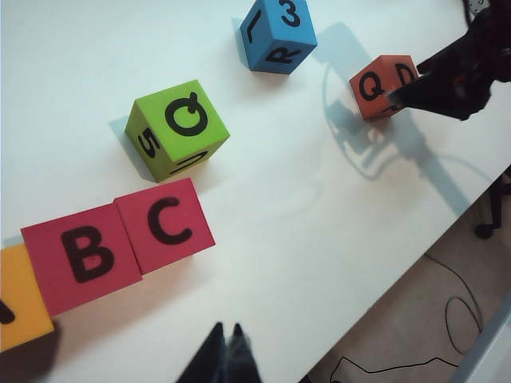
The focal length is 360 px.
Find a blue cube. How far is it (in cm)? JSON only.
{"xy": [277, 29], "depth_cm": 32.8}
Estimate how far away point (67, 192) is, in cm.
25.7
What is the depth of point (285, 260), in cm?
32.4
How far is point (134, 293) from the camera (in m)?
0.260
